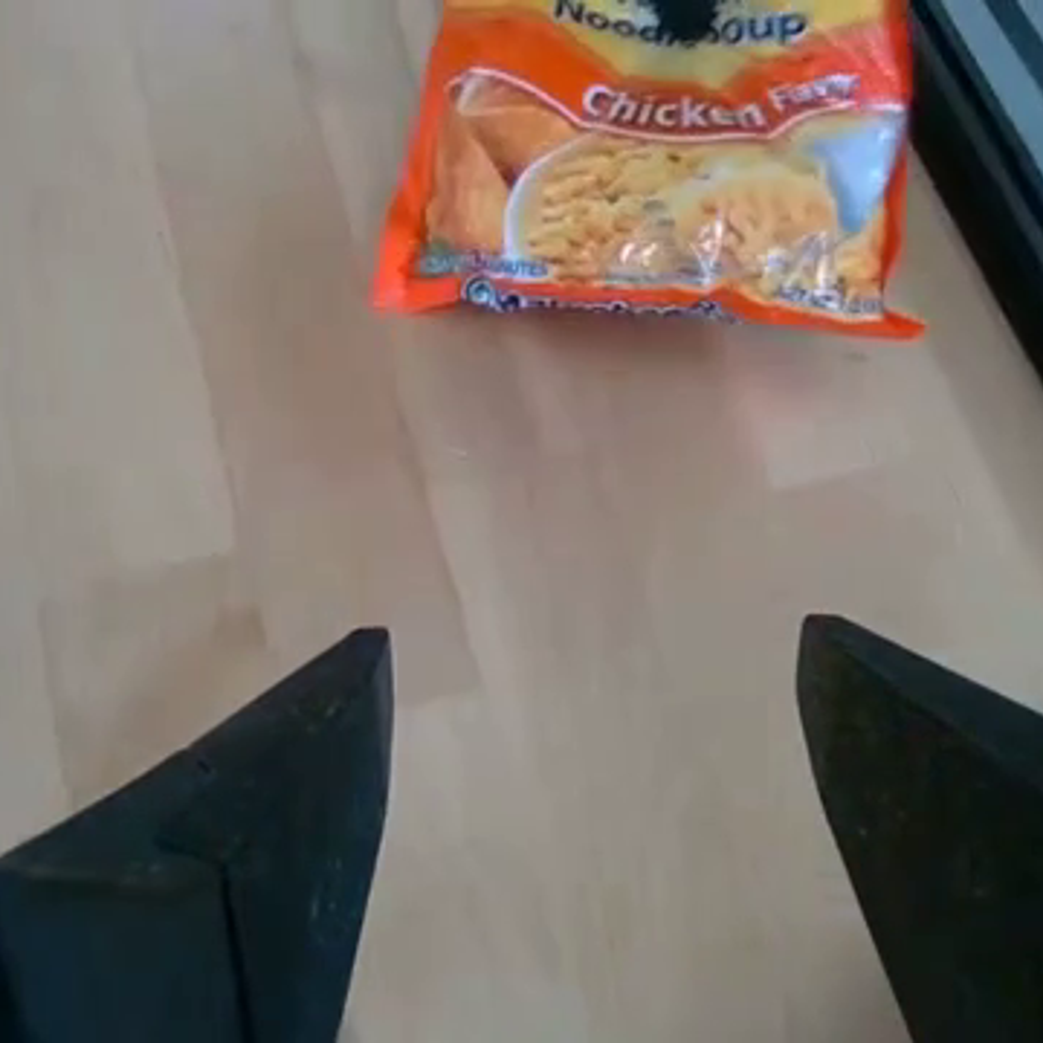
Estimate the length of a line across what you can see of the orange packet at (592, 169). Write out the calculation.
True size ≈ 13.2 cm
Opposite edges: (404, 169), (905, 169)
Apparent size = 905 − 404 = 501 px
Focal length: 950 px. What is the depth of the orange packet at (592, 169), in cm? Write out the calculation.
Depth = focal length × true size / apparent size = 950 × 13.2 / 501 = 25.0 cm
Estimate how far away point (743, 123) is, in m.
0.242
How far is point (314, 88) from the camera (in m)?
0.279
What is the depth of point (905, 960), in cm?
8.2
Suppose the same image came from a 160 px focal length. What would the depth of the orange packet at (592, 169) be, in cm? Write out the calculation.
Depth = focal length × true size / apparent size = 160 × 13.2 / 501 = 4.2 cm
